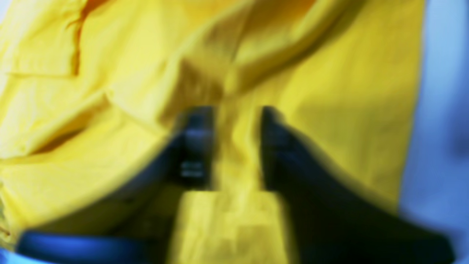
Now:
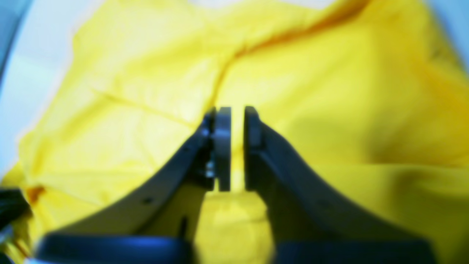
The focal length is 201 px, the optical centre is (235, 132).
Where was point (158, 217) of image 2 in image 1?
on the gripper
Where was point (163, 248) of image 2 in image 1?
on the gripper
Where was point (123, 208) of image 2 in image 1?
on the gripper
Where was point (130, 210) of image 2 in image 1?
on the gripper
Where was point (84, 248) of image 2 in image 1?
on the gripper
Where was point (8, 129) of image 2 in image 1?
out of view
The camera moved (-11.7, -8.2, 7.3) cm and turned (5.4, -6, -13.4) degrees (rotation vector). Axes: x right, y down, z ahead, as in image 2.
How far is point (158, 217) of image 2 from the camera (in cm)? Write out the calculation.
Same point in image 1: it moves with the camera, so can't triangulate
Depth by eye ≈ 5.3 cm
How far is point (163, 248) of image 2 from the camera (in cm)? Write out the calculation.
Same point in image 1: it moves with the camera, so can't triangulate
Depth by eye ≈ 3.8 cm
